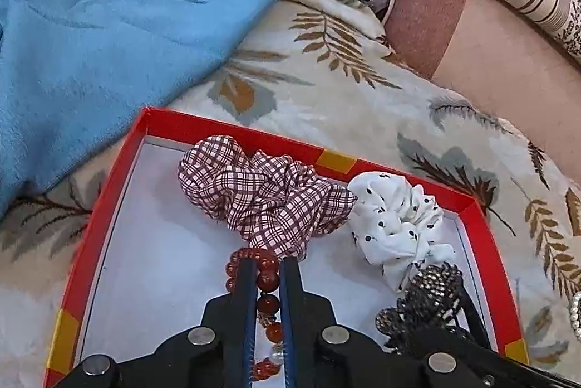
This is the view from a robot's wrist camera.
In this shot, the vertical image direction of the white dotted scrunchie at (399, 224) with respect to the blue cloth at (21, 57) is down.
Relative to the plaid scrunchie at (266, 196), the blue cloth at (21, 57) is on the left in the image.
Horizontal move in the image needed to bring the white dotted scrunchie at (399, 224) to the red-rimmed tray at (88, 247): left.
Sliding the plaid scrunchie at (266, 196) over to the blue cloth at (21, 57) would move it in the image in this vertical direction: up.
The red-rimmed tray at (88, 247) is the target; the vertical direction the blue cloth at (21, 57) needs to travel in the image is down.
